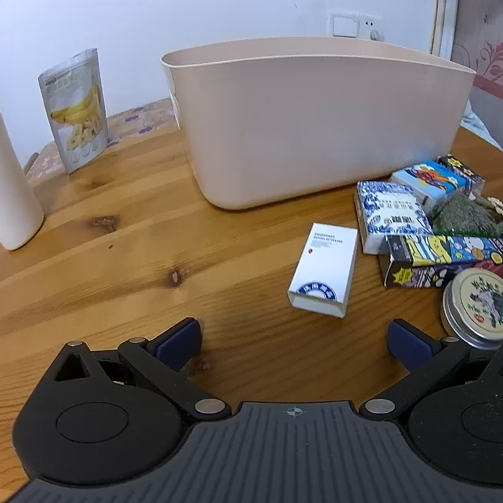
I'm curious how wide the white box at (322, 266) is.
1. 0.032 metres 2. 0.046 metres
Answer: 1
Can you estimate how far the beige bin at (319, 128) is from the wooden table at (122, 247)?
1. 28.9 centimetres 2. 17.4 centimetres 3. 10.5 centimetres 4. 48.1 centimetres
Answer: 2
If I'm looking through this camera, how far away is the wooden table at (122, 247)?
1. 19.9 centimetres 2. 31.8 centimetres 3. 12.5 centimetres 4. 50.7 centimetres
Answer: 1
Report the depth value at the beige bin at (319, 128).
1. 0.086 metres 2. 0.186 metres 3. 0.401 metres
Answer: 2
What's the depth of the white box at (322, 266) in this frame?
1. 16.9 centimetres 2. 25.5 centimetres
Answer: 1
